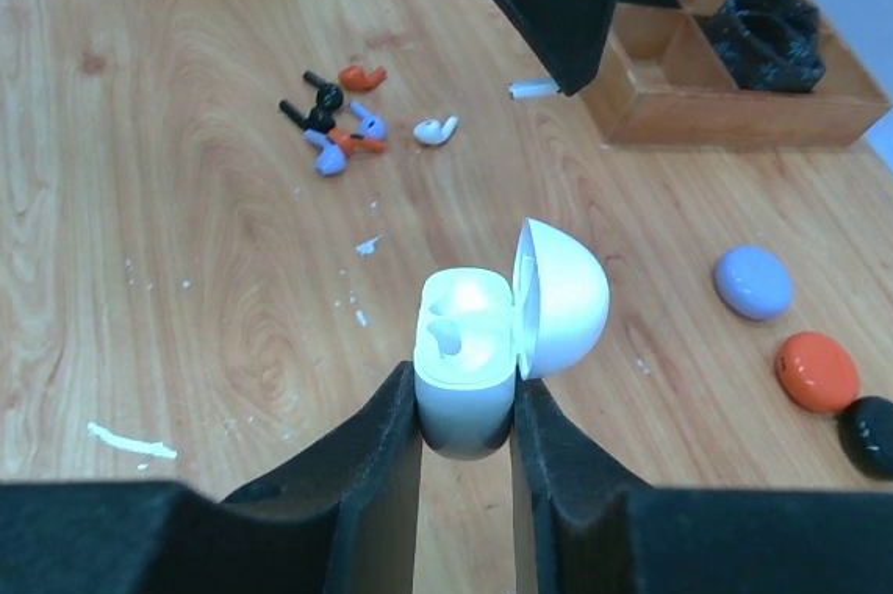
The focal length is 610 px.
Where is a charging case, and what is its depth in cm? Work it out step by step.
Position in the image: (488, 330)
Edge pixels: (419, 410), (577, 241)
Apparent size = √((577 − 419)² + (410 − 241)²) = 231 px
True size ≈ 4.7 cm
Depth = focal length × true size ÷ apparent size = 610 × 4.7 ÷ 231 = 12.4 cm
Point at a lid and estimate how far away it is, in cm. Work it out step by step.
Position in the image: (560, 283)
Edge pixels: (557, 230), (565, 367)
Apparent size = √((565 − 557)² + (367 − 230)²) = 137 px
True size ≈ 2.9 cm
Depth = focal length × true size ÷ apparent size = 610 × 2.9 ÷ 137 = 12.9 cm
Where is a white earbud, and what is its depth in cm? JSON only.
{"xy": [429, 132], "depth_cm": 35.9}
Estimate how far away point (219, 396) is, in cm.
25.1
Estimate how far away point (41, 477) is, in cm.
21.6
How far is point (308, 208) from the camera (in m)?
0.313
